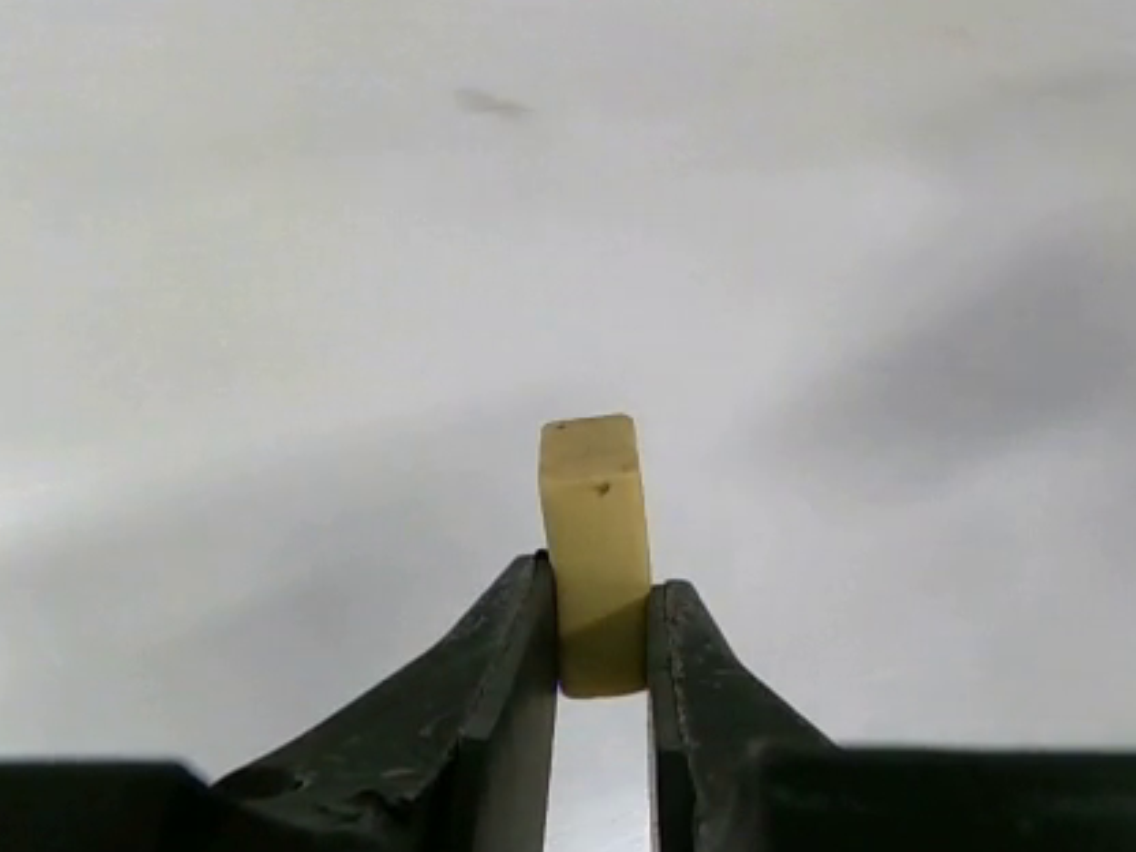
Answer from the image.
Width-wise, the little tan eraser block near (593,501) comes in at 1.2 cm.
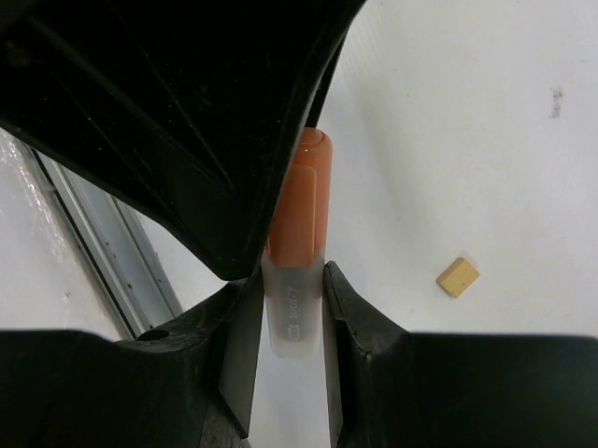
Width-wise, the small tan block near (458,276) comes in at 3.6 cm.
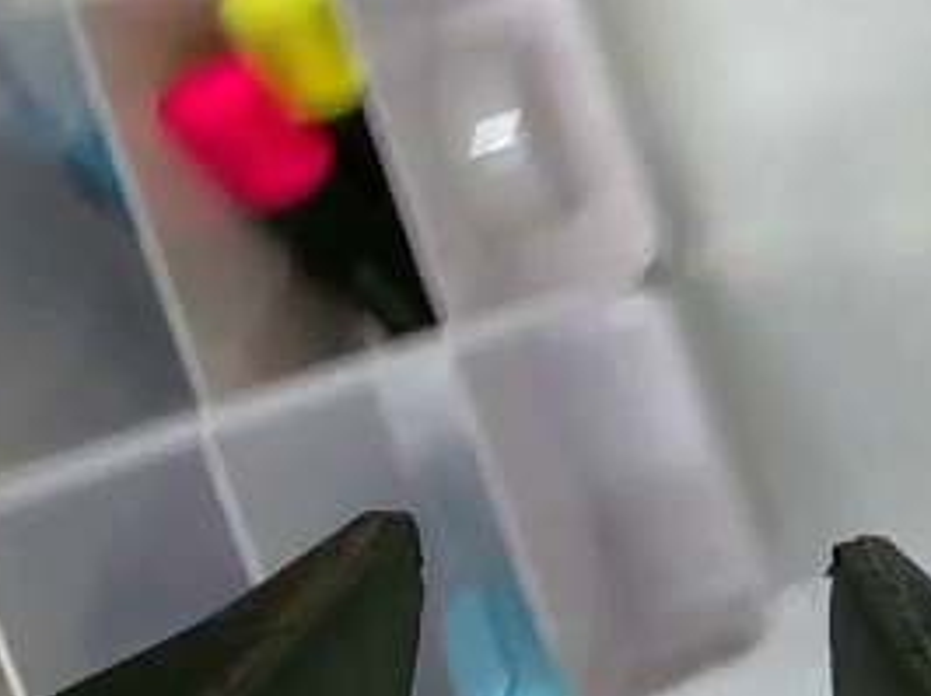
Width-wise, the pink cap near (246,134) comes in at 2.6 cm.
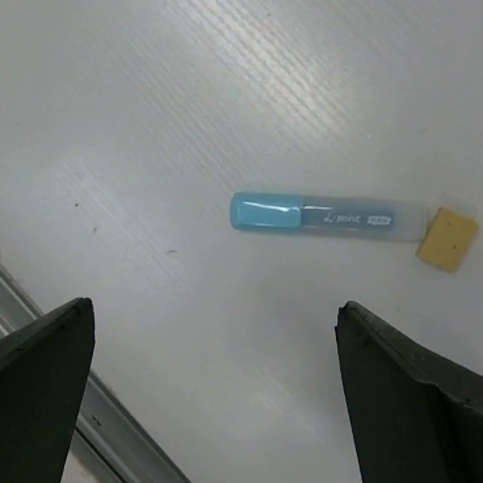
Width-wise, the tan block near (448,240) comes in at 2.6 cm.
